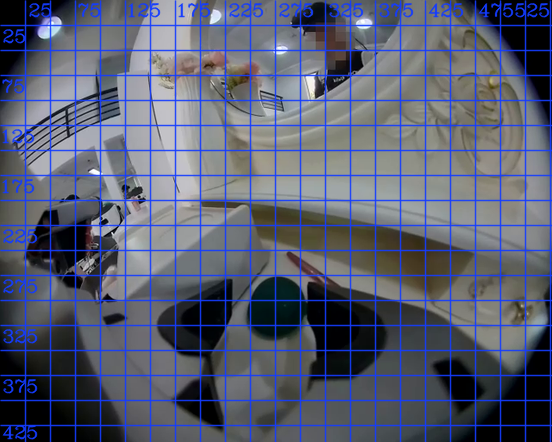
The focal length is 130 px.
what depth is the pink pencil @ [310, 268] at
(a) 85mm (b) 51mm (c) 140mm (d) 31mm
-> (c) 140mm
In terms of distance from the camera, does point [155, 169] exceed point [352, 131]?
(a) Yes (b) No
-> (a) Yes
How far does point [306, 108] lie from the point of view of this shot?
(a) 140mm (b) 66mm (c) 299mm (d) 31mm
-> (a) 140mm
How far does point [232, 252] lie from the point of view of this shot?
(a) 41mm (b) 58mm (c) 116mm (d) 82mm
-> (c) 116mm
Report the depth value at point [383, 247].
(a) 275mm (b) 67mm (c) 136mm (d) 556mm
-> (c) 136mm
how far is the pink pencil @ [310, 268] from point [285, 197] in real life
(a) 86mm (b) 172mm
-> (a) 86mm
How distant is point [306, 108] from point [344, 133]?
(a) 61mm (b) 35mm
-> (a) 61mm
